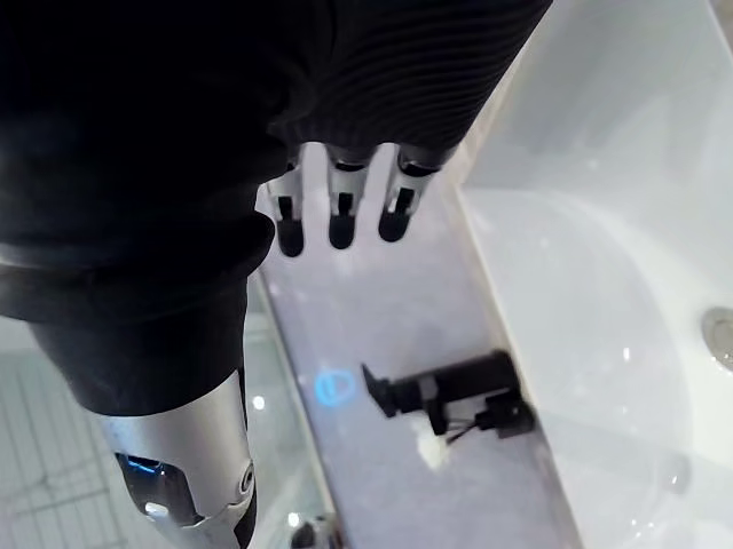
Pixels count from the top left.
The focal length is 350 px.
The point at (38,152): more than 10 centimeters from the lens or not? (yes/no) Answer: No.
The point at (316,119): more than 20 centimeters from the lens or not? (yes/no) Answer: No.
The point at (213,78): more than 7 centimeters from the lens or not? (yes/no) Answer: No.
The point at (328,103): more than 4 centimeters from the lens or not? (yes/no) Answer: Yes.
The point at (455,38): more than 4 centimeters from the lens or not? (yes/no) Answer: Yes.
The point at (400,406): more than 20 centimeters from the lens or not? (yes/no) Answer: Yes.
